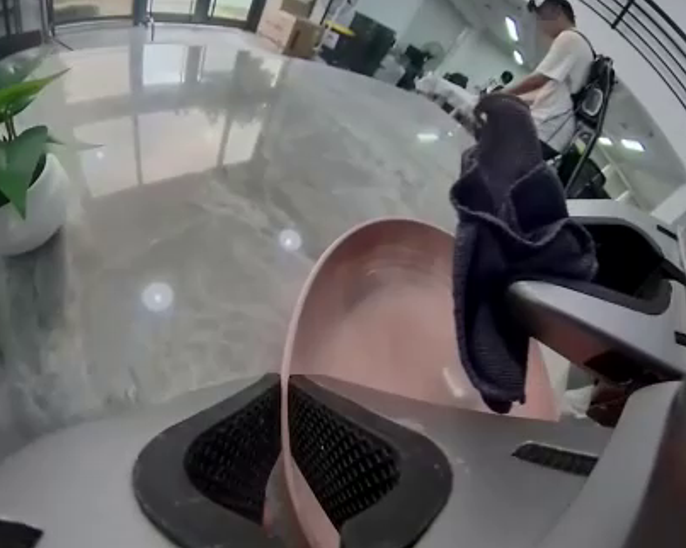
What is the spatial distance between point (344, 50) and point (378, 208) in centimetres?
401.8

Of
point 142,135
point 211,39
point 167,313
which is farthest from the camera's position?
point 211,39

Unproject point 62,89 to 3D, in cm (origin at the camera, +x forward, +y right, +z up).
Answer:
(11.2, -24.8, 17.1)

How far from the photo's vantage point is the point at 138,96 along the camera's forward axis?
0.516 ft

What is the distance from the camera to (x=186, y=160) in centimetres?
15.2

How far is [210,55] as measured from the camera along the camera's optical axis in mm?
263

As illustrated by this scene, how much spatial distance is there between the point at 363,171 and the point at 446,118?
0.595 m

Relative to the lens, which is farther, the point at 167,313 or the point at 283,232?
the point at 283,232

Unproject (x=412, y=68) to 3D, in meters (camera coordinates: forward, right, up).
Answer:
(4.630, 1.694, 4.255)

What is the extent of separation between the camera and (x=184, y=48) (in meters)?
0.246

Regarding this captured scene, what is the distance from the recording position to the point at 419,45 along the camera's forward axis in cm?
466.9

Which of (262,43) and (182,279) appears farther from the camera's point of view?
(262,43)

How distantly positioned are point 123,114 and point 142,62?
143 mm

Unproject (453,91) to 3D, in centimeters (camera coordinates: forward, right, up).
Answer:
(144.1, 77.0, 114.4)

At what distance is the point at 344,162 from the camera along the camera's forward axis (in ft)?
0.830

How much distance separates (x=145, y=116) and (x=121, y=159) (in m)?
0.062

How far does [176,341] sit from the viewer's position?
0.339 ft

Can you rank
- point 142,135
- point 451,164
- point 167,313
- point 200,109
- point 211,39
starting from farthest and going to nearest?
point 211,39, point 451,164, point 200,109, point 142,135, point 167,313

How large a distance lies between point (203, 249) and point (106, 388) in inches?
3.46

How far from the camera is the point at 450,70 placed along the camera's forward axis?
5702 mm

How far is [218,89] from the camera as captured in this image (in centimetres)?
22.0

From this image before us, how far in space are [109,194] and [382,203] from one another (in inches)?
8.93

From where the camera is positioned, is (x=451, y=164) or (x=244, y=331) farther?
(x=451, y=164)
